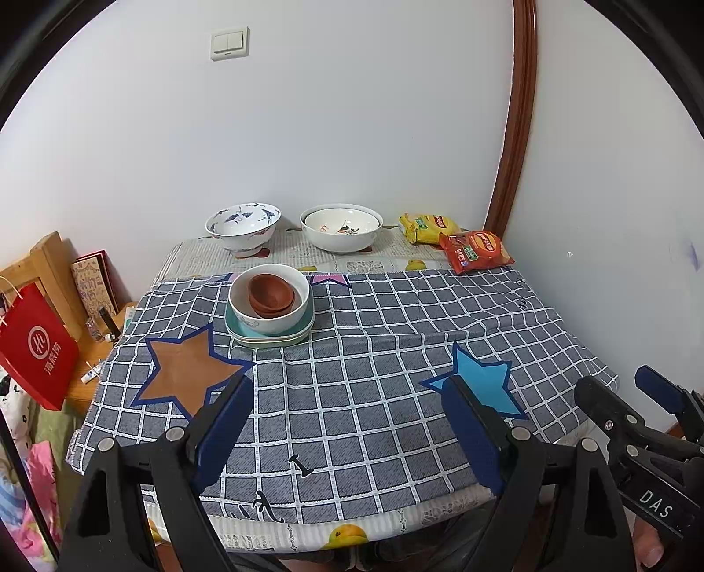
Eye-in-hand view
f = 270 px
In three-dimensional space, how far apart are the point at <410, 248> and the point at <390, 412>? 44.7 centimeters
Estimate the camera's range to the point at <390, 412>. 33.0 centimeters
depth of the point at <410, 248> 66.0 centimeters
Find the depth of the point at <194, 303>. 42.9 centimeters
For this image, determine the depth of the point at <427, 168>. 67.3 centimeters
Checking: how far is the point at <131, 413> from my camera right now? 26.7 centimeters
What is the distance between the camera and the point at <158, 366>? 32.7 centimeters
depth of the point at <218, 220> 58.6 centimeters
